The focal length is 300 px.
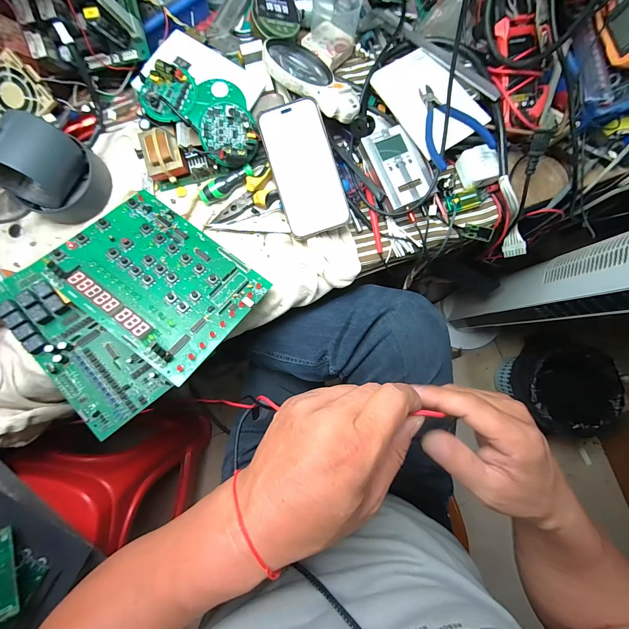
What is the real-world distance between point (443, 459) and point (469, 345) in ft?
3.037

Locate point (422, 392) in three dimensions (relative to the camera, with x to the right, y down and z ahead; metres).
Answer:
(0.081, 0.058, 0.225)

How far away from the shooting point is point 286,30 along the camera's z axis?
1.333 ft

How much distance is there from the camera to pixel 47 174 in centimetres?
34.7

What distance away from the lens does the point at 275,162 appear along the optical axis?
37.4 cm

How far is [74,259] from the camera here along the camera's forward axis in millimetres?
343

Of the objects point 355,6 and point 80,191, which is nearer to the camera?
point 80,191

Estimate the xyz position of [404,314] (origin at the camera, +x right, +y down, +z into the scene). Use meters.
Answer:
(0.115, 0.000, 0.384)

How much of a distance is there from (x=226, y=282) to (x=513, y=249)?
0.426 meters

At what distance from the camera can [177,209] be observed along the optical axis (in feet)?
1.354

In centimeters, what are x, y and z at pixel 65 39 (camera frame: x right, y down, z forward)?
(-27.9, -30.8, 33.6)

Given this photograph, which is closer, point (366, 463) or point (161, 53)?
point (366, 463)

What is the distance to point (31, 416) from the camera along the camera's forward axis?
40.7cm

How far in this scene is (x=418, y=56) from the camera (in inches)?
15.61

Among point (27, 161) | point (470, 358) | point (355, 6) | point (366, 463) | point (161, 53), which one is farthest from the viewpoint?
point (470, 358)

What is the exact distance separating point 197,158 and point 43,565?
675mm

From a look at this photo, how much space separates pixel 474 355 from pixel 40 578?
1.170 metres

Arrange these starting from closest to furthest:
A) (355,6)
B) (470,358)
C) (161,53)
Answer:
(161,53), (355,6), (470,358)

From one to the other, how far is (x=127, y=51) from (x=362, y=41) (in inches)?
12.22

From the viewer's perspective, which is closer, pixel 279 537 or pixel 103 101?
pixel 279 537

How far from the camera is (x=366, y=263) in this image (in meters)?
0.420

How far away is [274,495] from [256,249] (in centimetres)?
30.5

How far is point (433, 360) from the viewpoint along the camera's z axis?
1.245 ft
